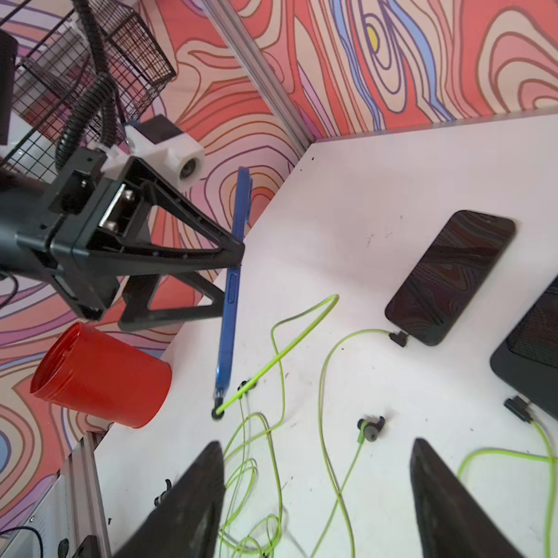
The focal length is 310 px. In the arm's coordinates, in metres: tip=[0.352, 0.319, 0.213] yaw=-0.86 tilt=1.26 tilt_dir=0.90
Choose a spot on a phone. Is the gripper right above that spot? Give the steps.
Phone: at (431, 299)
Going straight down, the gripper lands at: (464, 533)
Gap right in the image ≈ 0.024 m, after correcting for the viewing angle (in raw pixels, the point is left of the landing spot)
Gap up in the image ≈ 0.183 m
Image right, in the arm's axes = (cos(yaw), sin(yaw)) = (cos(-0.86), sin(-0.86)) = (0.652, -0.758)
Image up, in the arm's axes = (-sin(yaw), cos(yaw)) = (0.758, 0.652)
Move = gap right × image right + gap up × image up = 0.024 × (0.652, -0.758) + 0.183 × (0.758, 0.652) = (0.154, 0.101) m
Goal = tip + move = (0.352, 0.319) + (0.154, 0.101) = (0.506, 0.420) m
Distance to move = √(0.154² + 0.101²) = 0.184 m
Lined up (within 0.02 m)? 0.184 ≥ 0.02, so no
